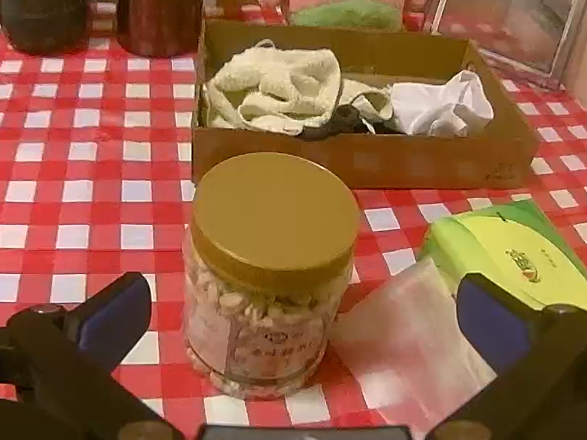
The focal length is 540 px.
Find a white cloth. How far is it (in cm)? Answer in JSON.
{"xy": [441, 106], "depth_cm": 49.5}
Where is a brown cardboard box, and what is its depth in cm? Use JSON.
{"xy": [369, 164], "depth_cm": 49.2}
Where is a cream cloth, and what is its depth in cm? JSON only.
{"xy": [276, 84], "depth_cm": 48.6}
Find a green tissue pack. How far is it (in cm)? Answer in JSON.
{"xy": [519, 262], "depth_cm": 34.6}
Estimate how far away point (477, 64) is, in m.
0.641
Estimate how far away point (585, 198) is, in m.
0.545
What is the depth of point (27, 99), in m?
0.546
